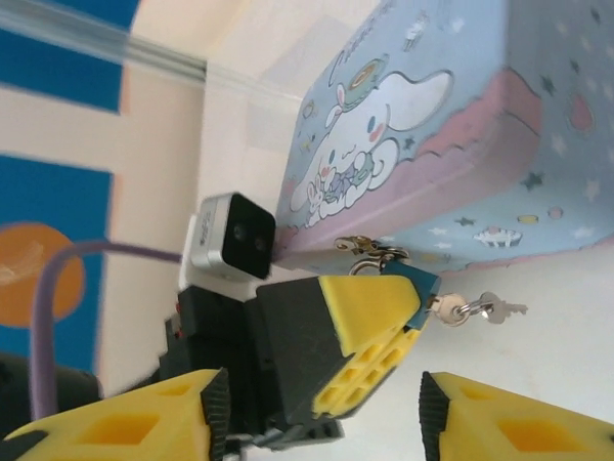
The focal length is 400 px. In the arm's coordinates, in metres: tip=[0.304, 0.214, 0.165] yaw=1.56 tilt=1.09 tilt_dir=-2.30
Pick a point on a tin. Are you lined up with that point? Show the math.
Tin: at (485, 134)
Spot straight below the gripper: (603, 353)
Gap right in the picture ≈ 0.017 m (measured parallel to the ground, though from here the point appears left of the landing spot)
Gap up in the picture ≈ 0.068 m
Picture right, in the arm's axes = (cos(yaw), sin(yaw)) = (cos(1.56), sin(1.56)) = (0.011, 1.000)
Picture up, in the arm's axes = (-sin(yaw), cos(yaw)) = (-1.000, 0.011)
Move = gap right × picture right + gap up × picture up = 0.017 × (0.011, 1.000) + 0.068 × (-1.000, 0.011) = (-0.068, 0.018) m
Goal = tip + move = (0.304, 0.214) + (-0.068, 0.018) = (0.236, 0.232) m
Distance to move = √((-0.068)² + 0.018²) = 0.070 m
Lined up (within 0.02 m)? 0.070 ≥ 0.02, so no
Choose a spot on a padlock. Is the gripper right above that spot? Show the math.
Padlock: at (415, 279)
Spot straight below the gripper: (603, 353)
Gap right in the picture ≈ -0.038 m
Gap up in the picture ≈ 0.032 m
Picture right, in the arm's axes = (cos(yaw), sin(yaw)) = (cos(1.56), sin(1.56)) = (0.011, 1.000)
Picture up, in the arm's axes = (-sin(yaw), cos(yaw)) = (-1.000, 0.011)
Move = gap right × picture right + gap up × picture up = -0.038 × (0.011, 1.000) + 0.032 × (-1.000, 0.011) = (-0.032, -0.038) m
Goal = tip + move = (0.304, 0.214) + (-0.032, -0.038) = (0.272, 0.176) m
Distance to move = √((-0.032)² + (-0.038)²) = 0.050 m
Lined up (within 0.02 m)? 0.050 ≥ 0.02, so no
